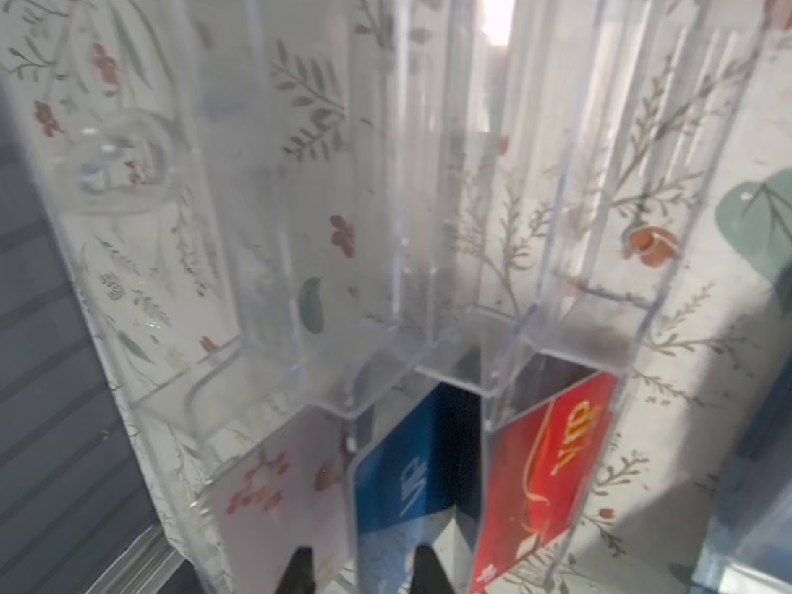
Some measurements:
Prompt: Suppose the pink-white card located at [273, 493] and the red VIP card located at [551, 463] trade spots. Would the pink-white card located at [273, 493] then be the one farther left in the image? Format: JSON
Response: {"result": "no"}

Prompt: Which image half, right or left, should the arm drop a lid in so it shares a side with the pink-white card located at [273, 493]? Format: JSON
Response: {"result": "left"}

